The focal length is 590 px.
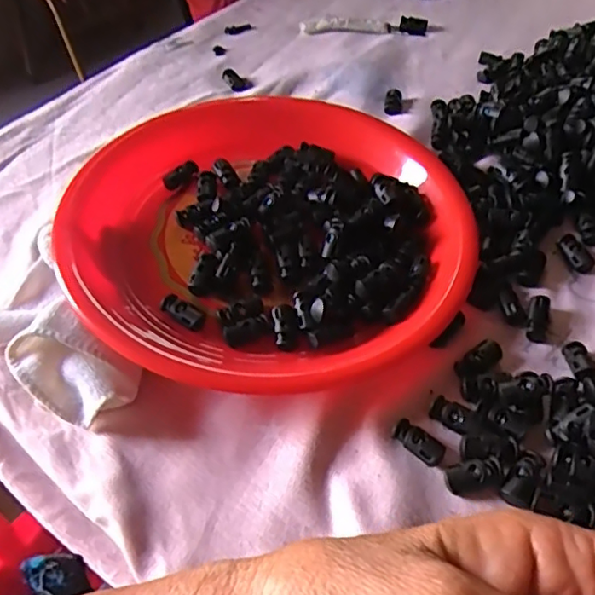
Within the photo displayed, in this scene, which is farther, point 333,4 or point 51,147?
point 333,4

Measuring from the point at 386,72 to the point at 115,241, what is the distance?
0.983 ft

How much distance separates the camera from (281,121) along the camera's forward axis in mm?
435

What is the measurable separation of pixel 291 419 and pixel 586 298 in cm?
19.5

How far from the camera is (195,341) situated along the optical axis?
34.0 centimetres

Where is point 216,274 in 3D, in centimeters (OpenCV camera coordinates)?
(-4.9, -1.4, 35.6)

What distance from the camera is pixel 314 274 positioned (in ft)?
1.188

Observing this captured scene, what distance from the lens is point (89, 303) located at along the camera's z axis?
336 mm

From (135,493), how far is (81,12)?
48.71 inches

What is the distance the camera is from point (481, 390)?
0.313 metres

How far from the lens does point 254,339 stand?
33.7 centimetres

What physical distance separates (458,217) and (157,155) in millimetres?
212

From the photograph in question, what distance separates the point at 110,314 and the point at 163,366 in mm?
43

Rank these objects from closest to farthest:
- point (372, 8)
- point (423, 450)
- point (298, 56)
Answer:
point (423, 450) → point (298, 56) → point (372, 8)

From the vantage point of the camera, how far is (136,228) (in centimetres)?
39.1

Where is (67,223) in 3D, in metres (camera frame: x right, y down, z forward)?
(-0.144, -0.046, 0.368)

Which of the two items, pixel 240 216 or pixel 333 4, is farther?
pixel 333 4

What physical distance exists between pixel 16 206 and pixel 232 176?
171mm

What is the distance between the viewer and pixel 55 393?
31.5 centimetres

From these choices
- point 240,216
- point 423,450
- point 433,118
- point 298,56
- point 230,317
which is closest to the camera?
point 423,450

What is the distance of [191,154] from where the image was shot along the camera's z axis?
1.391ft

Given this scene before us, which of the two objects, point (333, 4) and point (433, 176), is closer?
point (433, 176)

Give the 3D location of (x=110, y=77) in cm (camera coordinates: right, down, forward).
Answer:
(-17.3, -20.4, 54.3)
